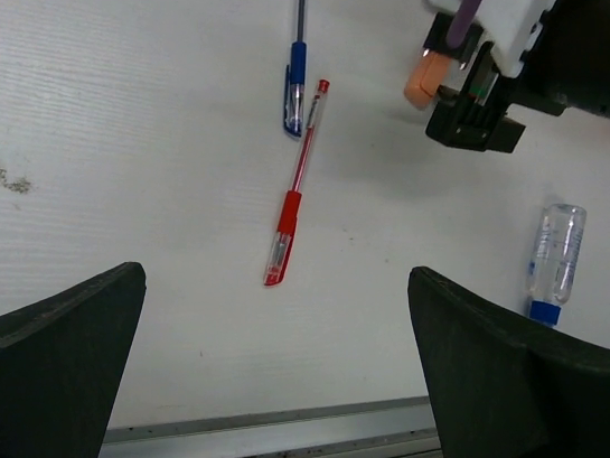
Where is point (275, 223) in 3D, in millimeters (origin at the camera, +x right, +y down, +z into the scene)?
(-20, -4, 298)

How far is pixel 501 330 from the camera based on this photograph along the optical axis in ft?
0.297

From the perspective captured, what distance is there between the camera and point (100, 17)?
25.0 cm

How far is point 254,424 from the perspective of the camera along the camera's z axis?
0.293 metres

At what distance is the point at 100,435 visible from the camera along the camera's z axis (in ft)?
0.380

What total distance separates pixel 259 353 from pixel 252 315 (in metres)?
0.026

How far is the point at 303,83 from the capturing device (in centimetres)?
30.0

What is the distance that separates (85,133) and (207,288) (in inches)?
4.63

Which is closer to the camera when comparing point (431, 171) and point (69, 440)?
point (69, 440)

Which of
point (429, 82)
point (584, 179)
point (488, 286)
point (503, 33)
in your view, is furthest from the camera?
point (584, 179)

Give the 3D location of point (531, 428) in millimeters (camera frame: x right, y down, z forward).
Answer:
(39, 34, 76)

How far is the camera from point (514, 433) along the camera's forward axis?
0.267 feet

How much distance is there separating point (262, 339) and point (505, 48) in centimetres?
21.8

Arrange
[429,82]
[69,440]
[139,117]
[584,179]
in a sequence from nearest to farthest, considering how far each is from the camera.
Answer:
[69,440], [139,117], [429,82], [584,179]

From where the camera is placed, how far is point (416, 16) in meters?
0.349

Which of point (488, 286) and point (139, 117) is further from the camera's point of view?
point (488, 286)

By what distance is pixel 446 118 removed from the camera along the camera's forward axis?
247 mm

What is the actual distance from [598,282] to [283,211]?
348 millimetres

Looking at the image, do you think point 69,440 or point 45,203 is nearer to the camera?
point 69,440

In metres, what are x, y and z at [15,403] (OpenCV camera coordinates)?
(-0.054, 0.033, 0.079)

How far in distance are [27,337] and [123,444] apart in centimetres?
21.2

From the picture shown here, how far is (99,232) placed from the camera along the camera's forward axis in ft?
0.821

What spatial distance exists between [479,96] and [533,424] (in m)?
0.204
